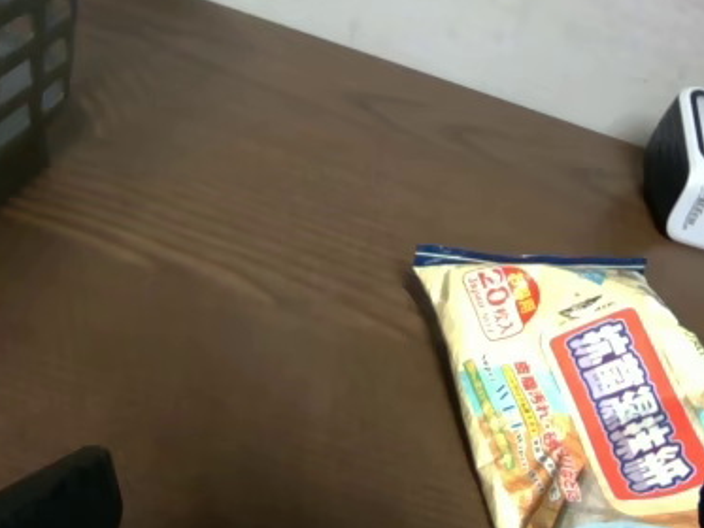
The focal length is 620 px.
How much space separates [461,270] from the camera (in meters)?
0.307

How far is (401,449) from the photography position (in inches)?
10.73

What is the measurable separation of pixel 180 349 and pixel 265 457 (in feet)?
0.215

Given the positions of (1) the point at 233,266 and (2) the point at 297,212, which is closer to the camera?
(1) the point at 233,266

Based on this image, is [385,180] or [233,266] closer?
[233,266]

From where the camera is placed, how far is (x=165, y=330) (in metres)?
0.290

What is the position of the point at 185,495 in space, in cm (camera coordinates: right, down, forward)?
(-6.2, 8.7, 23.6)

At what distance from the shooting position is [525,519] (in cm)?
24.1

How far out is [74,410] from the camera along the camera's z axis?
0.823 feet

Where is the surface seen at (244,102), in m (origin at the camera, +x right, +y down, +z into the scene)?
(-0.078, -0.119, 0.460)

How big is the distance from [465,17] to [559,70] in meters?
0.103

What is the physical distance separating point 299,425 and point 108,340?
9.2 cm

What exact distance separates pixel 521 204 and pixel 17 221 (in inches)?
12.78

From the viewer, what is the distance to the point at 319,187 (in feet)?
1.329

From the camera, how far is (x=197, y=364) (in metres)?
0.280

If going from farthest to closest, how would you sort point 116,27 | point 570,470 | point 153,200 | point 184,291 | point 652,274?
point 116,27
point 652,274
point 153,200
point 184,291
point 570,470

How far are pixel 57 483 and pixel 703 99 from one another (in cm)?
54.4

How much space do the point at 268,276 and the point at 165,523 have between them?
139mm

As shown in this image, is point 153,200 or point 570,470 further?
point 153,200

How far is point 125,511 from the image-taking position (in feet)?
0.743

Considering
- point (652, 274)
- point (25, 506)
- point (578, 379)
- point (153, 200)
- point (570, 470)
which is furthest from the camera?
point (652, 274)

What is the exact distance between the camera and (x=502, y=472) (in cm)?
25.3

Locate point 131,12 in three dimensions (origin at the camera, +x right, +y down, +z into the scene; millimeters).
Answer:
(-180, -207, 520)
